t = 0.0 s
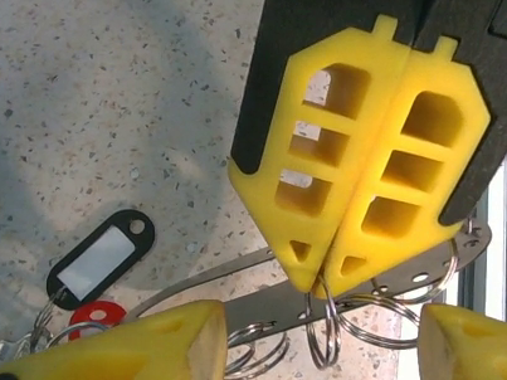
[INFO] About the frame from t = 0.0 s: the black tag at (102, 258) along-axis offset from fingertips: 93 millimeters
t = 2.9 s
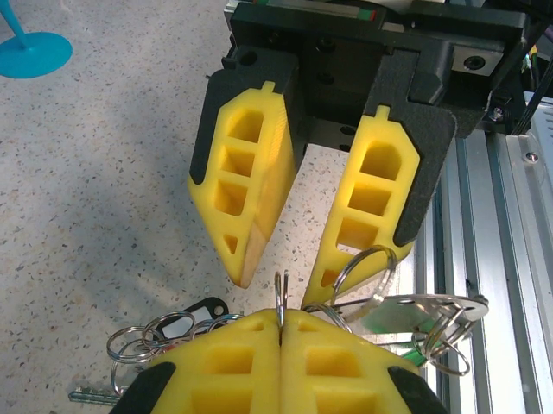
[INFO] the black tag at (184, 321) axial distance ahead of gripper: 86 millimeters
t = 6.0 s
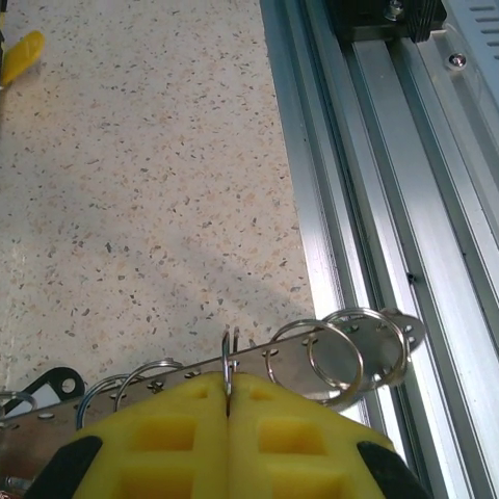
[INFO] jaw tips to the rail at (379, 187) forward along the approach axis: 142 millimeters
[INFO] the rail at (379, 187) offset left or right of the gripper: Right: 80 millimeters
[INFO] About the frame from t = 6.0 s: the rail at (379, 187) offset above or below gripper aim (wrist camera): Up: 4 millimeters
